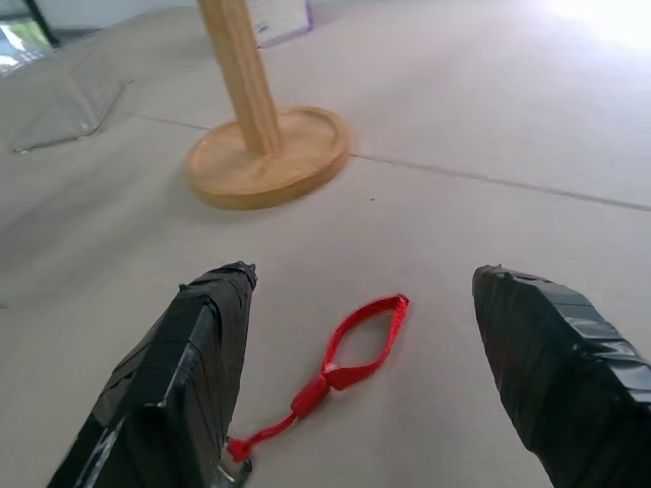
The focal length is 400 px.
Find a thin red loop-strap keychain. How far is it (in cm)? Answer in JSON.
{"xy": [340, 378], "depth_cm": 14.3}
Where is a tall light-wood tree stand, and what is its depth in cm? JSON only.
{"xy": [262, 160], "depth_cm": 27.5}
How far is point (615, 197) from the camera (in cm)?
19.9
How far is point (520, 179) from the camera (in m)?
0.225
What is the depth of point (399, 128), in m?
0.289
